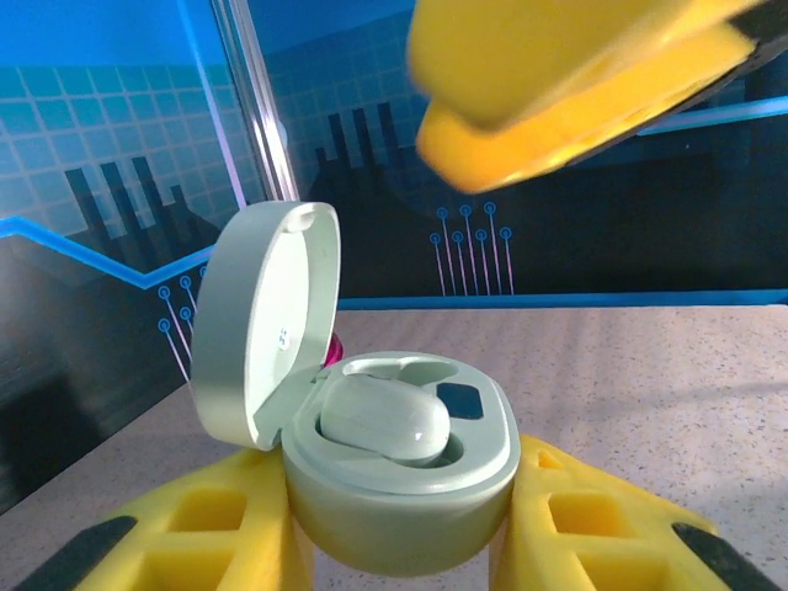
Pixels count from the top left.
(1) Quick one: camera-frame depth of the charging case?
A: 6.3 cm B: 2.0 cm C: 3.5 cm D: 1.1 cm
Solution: A: 6.3 cm
